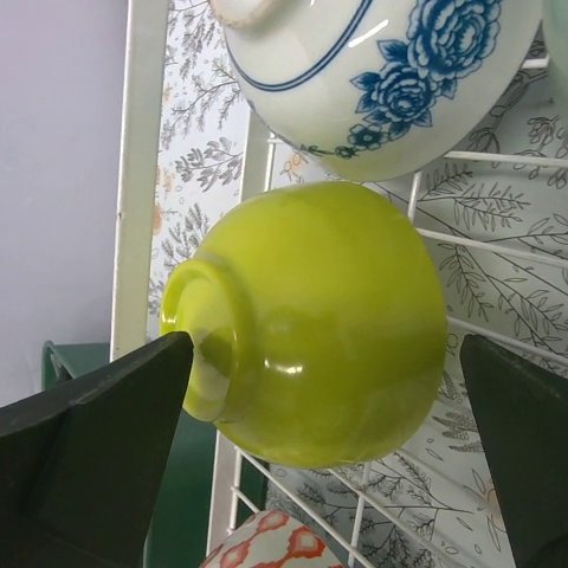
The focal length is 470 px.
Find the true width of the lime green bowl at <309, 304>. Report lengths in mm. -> 79 millimetres
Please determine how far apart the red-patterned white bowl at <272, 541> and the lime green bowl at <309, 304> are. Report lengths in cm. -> 12.6 centimetres
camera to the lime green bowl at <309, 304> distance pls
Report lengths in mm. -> 132 millimetres
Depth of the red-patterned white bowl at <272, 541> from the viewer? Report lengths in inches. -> 7.8 inches
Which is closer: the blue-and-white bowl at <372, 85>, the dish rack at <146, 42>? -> the blue-and-white bowl
